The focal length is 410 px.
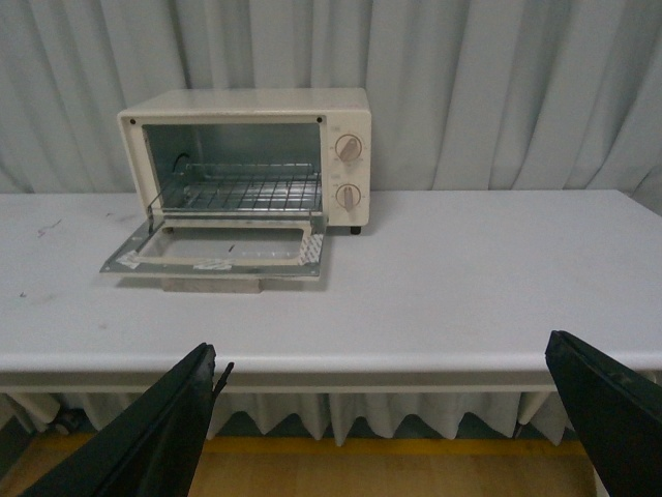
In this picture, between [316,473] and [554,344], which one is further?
[316,473]

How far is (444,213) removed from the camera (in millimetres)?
756

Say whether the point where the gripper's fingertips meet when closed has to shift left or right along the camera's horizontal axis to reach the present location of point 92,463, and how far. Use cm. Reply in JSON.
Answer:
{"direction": "left", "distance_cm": 4.6}

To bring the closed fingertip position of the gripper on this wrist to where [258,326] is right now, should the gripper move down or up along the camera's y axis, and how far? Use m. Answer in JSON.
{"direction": "down", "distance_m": 0.064}

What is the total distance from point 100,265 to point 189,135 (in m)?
0.279

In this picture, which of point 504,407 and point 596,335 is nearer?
point 596,335

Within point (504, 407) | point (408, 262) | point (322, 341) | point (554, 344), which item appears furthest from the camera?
point (504, 407)

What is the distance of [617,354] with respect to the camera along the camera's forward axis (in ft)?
1.480

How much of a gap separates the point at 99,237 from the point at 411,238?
1.685 feet

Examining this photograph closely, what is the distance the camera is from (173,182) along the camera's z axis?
2.288ft

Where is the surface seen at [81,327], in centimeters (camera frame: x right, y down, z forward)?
(-30.3, 9.0, 49.4)

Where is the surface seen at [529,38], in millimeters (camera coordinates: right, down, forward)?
(327, -355, 676)

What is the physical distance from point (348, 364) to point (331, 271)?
170 mm

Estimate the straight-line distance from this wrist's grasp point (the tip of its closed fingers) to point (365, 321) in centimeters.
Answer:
41.0

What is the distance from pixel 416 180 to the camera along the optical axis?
31.30 inches

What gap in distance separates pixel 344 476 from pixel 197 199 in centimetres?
78.0

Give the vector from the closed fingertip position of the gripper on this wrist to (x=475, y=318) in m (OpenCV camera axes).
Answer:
(0.170, 0.058, 0.409)

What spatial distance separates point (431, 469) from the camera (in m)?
1.045

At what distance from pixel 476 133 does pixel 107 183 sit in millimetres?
725

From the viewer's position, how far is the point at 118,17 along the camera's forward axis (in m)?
0.649

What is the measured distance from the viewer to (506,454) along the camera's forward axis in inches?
42.30

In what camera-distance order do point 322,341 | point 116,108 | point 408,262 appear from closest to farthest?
point 322,341, point 408,262, point 116,108

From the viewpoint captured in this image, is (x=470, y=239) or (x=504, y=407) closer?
(x=470, y=239)

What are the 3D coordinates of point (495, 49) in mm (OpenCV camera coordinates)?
(269, -334, 668)

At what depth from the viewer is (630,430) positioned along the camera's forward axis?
7.6 cm

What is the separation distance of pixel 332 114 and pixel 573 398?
1.761ft

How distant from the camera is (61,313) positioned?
51.6 centimetres
